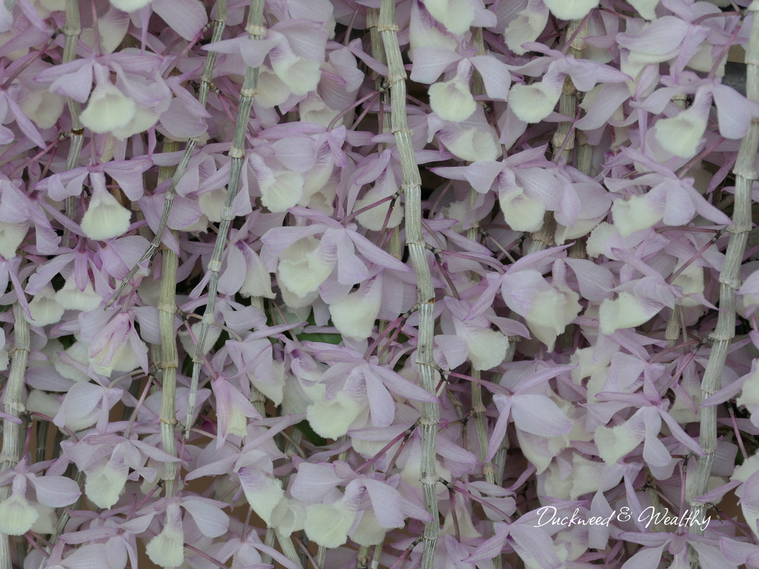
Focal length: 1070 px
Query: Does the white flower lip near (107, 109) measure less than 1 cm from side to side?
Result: nope
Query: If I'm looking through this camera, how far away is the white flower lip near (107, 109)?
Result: about 429 mm
